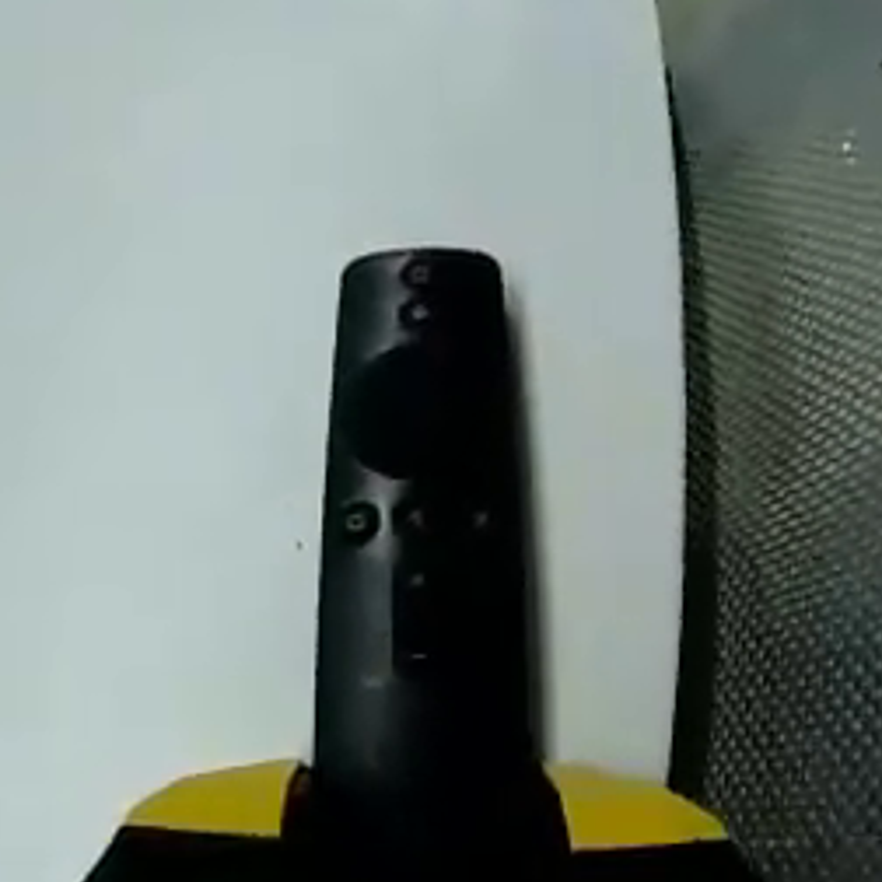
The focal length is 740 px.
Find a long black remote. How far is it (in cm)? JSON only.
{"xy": [428, 831], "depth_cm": 9.9}
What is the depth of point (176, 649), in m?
0.136
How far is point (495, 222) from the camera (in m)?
0.191
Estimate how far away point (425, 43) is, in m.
0.237
